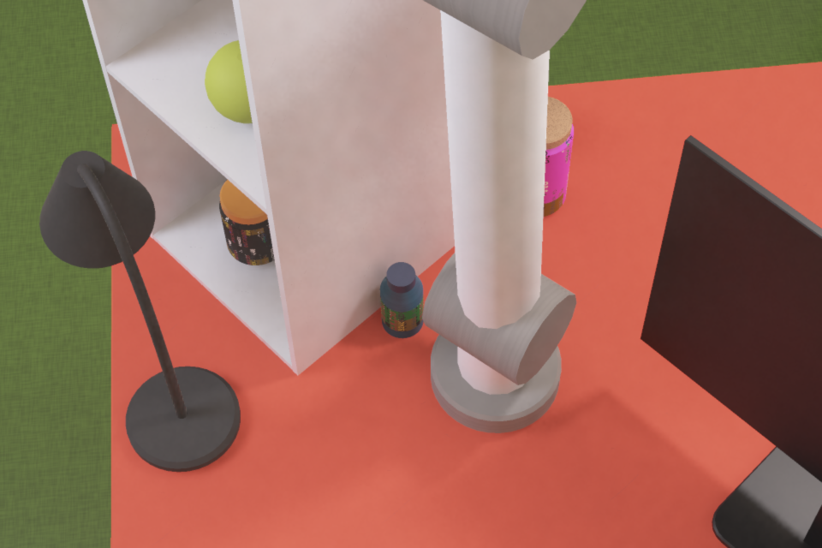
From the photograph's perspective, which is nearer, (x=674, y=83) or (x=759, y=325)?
(x=759, y=325)

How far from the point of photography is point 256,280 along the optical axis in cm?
170.0

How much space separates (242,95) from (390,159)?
169 mm

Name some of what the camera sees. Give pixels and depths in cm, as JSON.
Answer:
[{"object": "bottle", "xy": [402, 301], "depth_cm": 160.9}]

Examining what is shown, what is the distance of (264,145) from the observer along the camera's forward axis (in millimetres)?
1305

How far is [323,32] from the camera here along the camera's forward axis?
1.26m

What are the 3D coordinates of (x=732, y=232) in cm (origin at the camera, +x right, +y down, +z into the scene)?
(27.4, -3.5, 132.4)

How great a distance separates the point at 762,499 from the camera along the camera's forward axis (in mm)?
1552

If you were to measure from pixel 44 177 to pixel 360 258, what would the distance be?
51.70 inches

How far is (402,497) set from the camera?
1569mm

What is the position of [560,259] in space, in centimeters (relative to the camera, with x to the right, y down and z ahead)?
(16.5, -1.7, 171.9)

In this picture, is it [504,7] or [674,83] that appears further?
[674,83]

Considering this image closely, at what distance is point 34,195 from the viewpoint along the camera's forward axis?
2.72 meters

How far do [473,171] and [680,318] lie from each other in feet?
1.12

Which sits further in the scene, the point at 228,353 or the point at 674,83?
the point at 674,83

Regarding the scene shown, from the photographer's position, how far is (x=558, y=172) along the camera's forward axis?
5.509 feet

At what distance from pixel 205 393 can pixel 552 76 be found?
140.3 centimetres

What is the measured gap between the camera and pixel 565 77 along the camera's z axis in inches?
111.90
